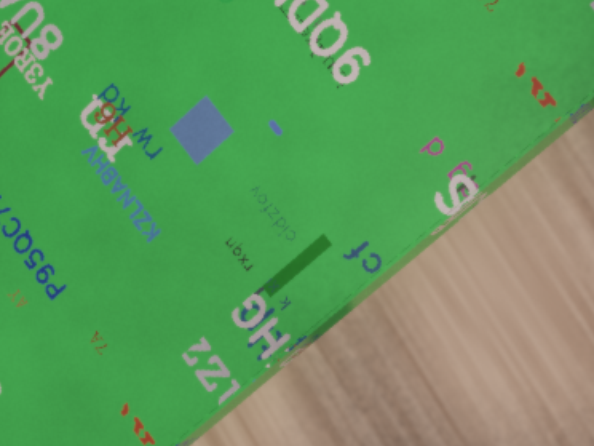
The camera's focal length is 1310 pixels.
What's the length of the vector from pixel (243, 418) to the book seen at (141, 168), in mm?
72 millimeters
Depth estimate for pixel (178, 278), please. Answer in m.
0.344 meters
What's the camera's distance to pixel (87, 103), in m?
0.354 meters
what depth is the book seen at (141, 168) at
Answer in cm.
34.8 centimeters
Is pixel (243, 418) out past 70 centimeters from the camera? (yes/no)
no
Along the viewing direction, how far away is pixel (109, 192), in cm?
35.1 centimeters
